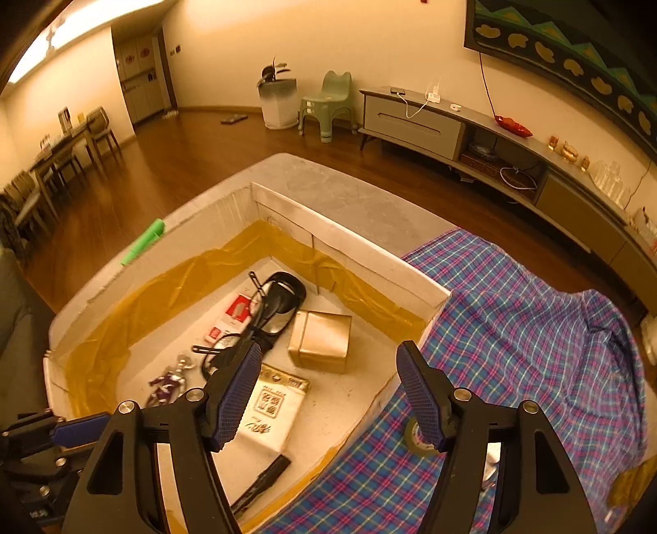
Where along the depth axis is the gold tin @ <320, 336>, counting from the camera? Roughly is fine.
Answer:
The depth is 22 cm.
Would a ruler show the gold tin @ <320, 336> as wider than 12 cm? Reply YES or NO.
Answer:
NO.
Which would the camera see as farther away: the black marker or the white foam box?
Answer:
The white foam box is the more distant one.
